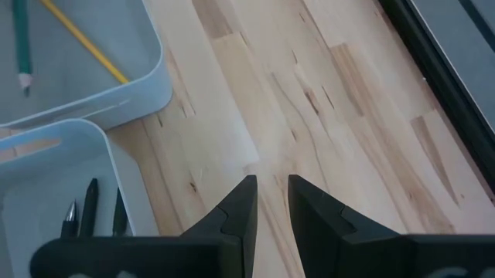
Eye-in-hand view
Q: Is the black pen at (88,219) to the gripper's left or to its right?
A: Left.
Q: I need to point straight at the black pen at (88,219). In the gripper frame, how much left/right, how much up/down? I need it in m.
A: Left: 0.158 m, down: 0.093 m.
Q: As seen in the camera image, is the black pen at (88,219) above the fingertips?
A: No.
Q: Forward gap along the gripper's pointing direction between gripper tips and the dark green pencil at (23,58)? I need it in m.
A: 0.179 m.
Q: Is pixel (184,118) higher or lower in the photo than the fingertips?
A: Higher.
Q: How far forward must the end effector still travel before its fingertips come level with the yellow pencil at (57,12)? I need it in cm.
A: 20.9 cm.
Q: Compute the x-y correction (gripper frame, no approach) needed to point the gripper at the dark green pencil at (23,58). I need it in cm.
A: Left: 24.8 cm, up: 4.5 cm.
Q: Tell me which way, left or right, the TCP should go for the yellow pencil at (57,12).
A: Left.
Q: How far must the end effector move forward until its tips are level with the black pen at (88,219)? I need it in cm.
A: 9.2 cm.
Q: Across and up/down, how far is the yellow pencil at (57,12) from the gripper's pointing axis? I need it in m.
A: Left: 0.221 m, up: 0.092 m.
